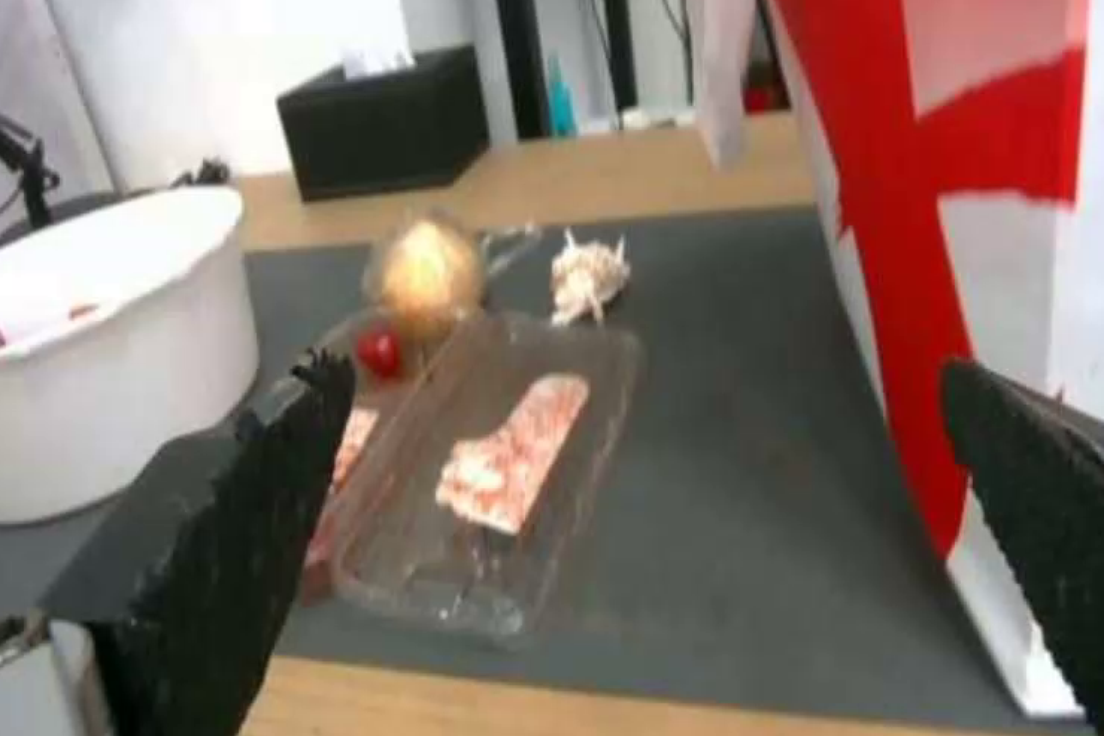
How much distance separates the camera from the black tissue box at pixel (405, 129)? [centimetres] 80
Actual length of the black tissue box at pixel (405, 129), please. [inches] 9
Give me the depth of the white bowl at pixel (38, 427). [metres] 0.41
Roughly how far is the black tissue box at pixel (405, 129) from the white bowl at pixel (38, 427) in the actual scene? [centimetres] 46
